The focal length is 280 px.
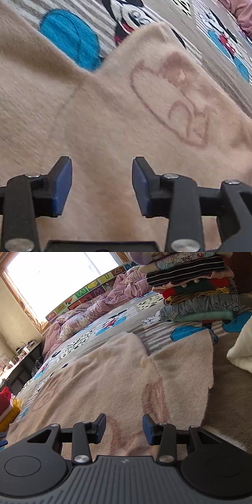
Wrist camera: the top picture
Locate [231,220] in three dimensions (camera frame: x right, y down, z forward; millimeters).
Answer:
(33, 30, 81)

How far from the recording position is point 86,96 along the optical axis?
237 millimetres

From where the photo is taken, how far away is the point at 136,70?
318mm

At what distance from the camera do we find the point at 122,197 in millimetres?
211

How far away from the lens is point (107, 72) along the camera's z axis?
27.2 centimetres

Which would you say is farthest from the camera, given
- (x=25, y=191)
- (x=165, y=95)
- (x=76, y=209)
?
(x=165, y=95)

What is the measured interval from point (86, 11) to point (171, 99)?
0.503ft

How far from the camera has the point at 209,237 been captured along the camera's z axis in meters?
0.246

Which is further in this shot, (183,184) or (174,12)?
(174,12)

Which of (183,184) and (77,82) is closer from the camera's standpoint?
(183,184)

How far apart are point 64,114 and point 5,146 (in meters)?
0.059

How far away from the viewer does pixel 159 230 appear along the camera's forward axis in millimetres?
213

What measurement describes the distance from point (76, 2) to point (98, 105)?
166mm

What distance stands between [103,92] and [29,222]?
0.187 m

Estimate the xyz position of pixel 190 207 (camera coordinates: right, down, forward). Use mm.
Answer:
(20, 25, 82)

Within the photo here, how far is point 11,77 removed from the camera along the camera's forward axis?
7.76 inches

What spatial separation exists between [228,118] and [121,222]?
301mm

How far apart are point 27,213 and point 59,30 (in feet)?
0.767

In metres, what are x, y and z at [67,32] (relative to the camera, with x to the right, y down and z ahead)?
(-0.060, -0.098, 0.279)

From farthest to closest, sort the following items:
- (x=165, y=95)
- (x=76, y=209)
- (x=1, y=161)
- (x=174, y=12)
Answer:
(x=174, y=12), (x=165, y=95), (x=76, y=209), (x=1, y=161)

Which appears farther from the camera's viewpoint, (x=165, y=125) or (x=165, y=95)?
(x=165, y=95)

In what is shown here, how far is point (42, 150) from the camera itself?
0.608 feet

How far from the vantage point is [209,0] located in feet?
3.466
